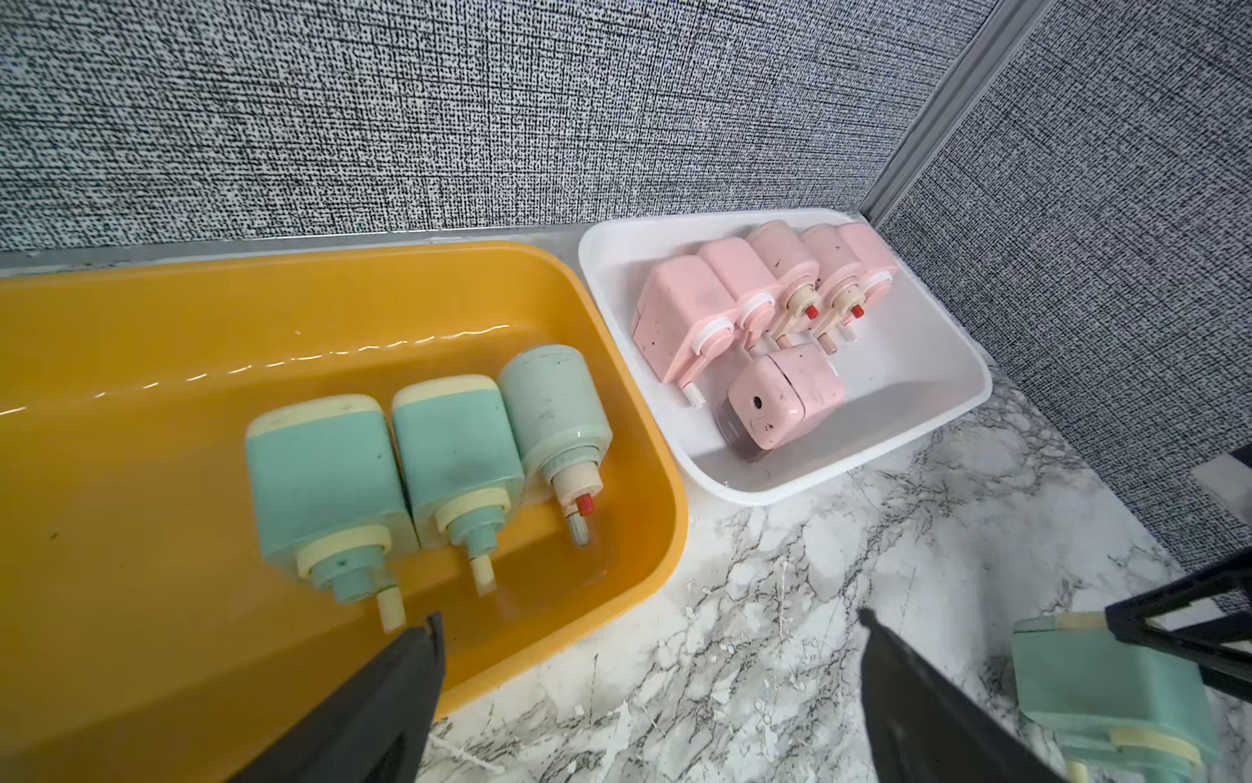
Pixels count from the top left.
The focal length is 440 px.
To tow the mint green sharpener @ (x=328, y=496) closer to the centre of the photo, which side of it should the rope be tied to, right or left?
Right

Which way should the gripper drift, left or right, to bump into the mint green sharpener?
Left

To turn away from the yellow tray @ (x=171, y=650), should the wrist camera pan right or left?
Right

